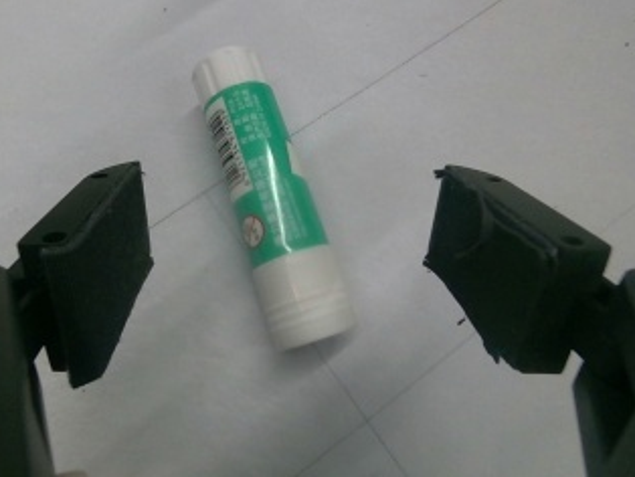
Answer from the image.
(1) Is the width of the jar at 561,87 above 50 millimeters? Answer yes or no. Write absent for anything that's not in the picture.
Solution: absent
(2) Find a glue stick. Give the pixel, then the depth in millimeters. Write absent for anything that's not in the picture.
Solution: 269,195, 129 millimeters
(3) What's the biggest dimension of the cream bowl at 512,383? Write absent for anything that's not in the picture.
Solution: absent
